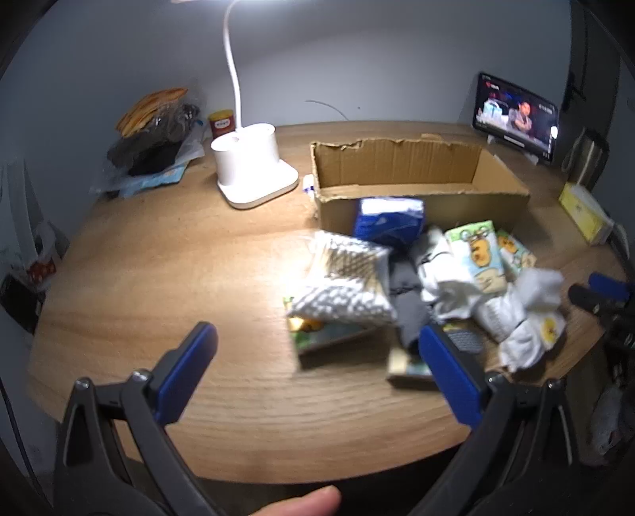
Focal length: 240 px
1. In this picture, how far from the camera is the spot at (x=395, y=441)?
135 millimeters
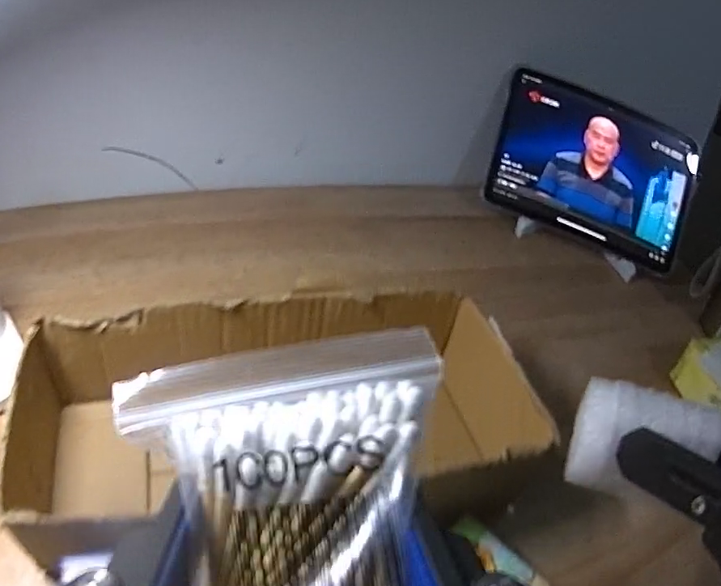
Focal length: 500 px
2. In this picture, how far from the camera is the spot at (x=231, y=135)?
482 millimeters
